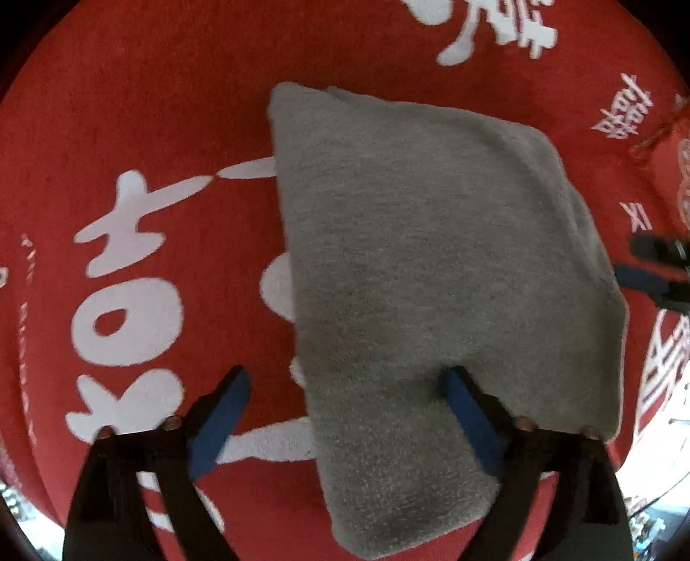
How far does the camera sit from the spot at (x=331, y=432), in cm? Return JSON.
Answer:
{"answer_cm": 9.8}
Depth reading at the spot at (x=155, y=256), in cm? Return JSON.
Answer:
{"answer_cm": 16.1}
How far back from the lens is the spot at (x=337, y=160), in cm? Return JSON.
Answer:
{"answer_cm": 12.4}
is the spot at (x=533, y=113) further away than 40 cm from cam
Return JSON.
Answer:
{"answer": false}
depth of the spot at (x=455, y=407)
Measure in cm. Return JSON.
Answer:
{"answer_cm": 9.0}
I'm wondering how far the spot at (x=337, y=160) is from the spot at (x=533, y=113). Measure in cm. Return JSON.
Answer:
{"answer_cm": 24.9}
